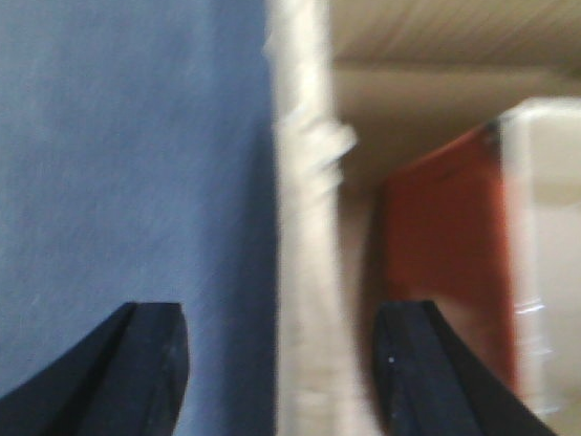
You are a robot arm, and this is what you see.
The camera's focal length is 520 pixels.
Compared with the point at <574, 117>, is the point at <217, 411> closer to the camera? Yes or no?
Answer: No.
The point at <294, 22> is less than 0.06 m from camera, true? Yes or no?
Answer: No.
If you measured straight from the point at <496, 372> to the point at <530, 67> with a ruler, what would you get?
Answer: Roughly 0.203 m.
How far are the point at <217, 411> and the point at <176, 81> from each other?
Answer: Roughly 0.186 m.
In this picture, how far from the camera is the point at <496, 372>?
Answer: Roughly 0.175 m.
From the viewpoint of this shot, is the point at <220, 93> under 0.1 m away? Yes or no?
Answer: No.
